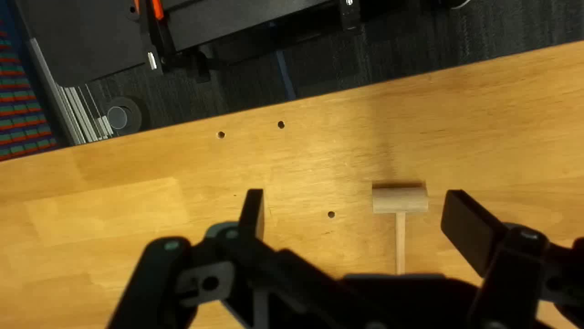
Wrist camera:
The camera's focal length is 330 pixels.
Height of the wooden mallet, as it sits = 0.8 in.
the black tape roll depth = 50.0 in.
